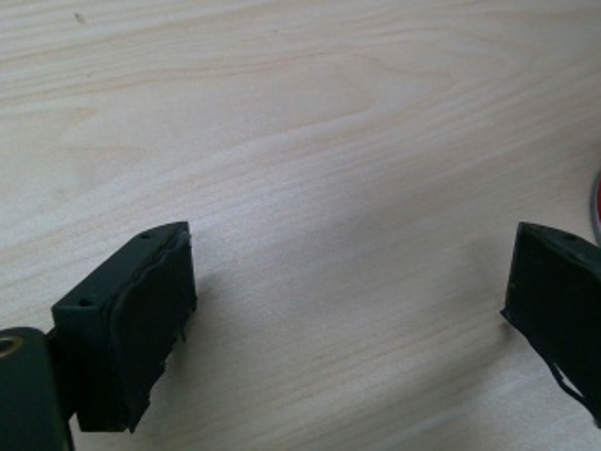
Operator: Distance from camera to the point at <235, 77>: does it exceed 0.11 meters? Write 1 for yes and 0 for no.
Robot: 1
Operator: I want to know how far the point at <453, 425> is from the camera.
Robot: Roughly 0.094 meters from the viewpoint.
Operator: I'm wondering how far the point at <0, 87> is from the point at <434, 389>.
Robot: Roughly 0.161 meters in a straight line.
Operator: Estimate how far the point at <235, 77> lies from the point at <429, 138> in the physical scene.
Robot: 0.068 meters or so.
Operator: What's the extra depth of the point at <36, 170> beyond the point at <434, 389>?
Robot: Around 0.026 meters deeper.
Operator: camera distance: the point at <0, 87> less than the point at <74, 273>? Write 1 for yes and 0 for no.
Robot: 0
Operator: If I'm looking through this camera, how far away is the point at <429, 138>?
Robot: Roughly 0.129 meters from the viewpoint.
Operator: Any idea how far the point at <74, 273> is from the point at <36, 170>?
Robot: roughly 0.037 meters
